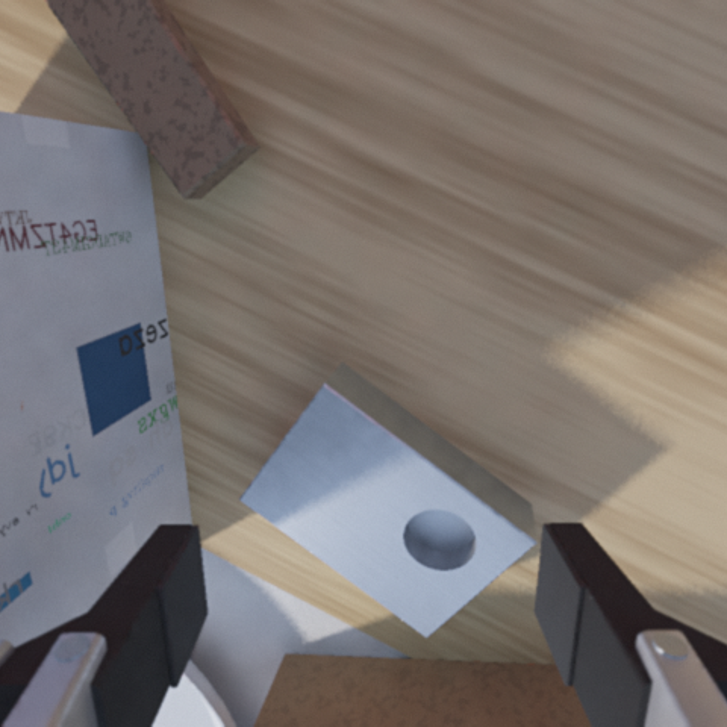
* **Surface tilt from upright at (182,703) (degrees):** 90
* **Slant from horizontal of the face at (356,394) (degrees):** 90
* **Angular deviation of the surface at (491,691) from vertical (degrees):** 0
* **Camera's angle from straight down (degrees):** 23
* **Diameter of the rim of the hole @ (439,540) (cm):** 1.9
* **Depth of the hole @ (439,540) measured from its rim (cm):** 0.8
